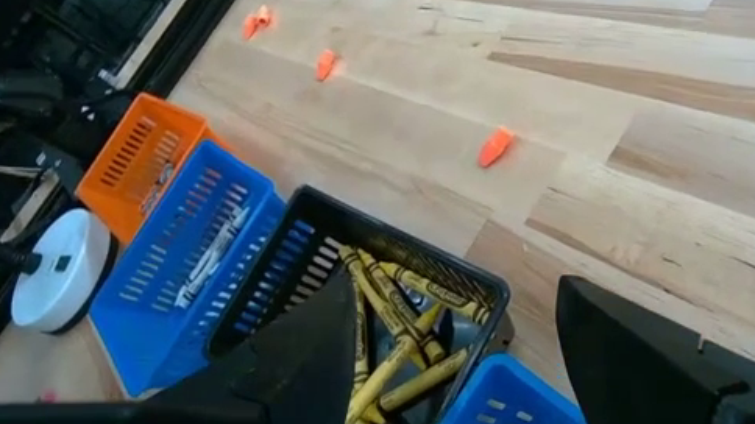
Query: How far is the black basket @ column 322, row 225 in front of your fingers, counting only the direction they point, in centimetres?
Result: 19.2 cm
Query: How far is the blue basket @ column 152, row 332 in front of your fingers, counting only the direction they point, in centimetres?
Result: 21.4 cm
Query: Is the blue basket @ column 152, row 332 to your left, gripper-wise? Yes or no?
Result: yes
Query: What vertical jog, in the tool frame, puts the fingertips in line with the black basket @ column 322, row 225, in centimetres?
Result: 6.2 cm down
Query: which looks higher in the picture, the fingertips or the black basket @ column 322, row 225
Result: the black basket @ column 322, row 225
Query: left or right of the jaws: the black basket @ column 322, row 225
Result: left
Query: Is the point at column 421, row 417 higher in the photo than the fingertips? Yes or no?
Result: no
